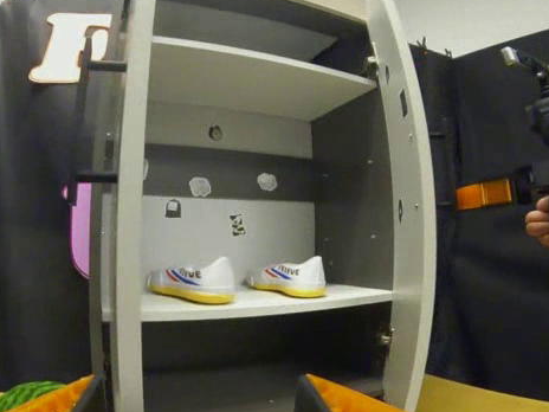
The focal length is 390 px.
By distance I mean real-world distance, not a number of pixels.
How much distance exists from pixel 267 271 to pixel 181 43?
1.518 ft

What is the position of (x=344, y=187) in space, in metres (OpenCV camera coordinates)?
(0.150, -0.043, 0.791)

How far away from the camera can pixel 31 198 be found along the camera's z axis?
2.634 feet

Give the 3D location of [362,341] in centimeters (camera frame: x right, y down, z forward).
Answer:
(17.9, 29.0, 67.3)

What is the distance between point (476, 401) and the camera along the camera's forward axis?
1.951 ft

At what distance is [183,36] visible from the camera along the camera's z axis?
75.6 centimetres

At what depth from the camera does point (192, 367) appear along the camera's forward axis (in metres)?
0.65

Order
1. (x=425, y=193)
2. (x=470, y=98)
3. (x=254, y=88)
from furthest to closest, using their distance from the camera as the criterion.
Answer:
(x=470, y=98), (x=254, y=88), (x=425, y=193)

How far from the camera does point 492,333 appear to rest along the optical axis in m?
1.04

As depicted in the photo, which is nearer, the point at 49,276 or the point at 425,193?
the point at 425,193

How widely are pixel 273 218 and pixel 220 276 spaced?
295mm

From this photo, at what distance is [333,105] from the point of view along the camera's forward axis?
0.81m

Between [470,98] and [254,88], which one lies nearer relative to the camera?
[254,88]

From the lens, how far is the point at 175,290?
53.6cm

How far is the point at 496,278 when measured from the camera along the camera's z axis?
3.487 ft

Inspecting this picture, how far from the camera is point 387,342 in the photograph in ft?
1.93

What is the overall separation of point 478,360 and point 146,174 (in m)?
1.20

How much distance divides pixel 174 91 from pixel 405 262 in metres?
0.55

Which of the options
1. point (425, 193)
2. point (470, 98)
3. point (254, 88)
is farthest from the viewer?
point (470, 98)

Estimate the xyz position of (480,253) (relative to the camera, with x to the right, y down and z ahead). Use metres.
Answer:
(0.672, 0.167, 1.080)

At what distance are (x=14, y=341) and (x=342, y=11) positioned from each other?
1190 mm

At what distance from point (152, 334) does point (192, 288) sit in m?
0.22
